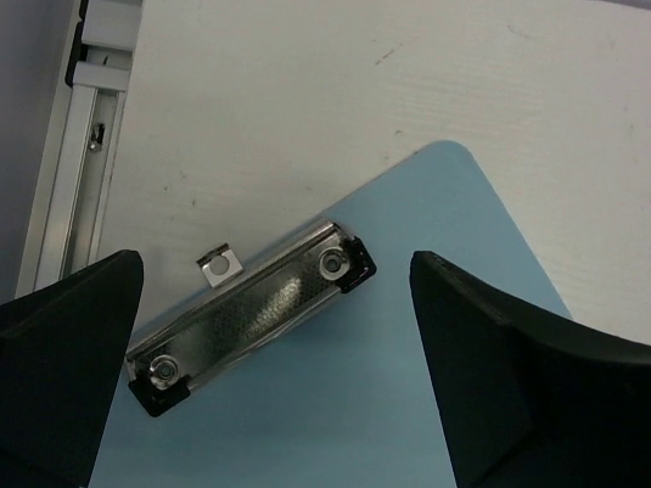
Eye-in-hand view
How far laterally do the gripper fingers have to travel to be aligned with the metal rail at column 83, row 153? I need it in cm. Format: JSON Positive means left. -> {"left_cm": 7.1}
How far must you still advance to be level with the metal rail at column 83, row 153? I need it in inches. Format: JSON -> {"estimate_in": 1.7}
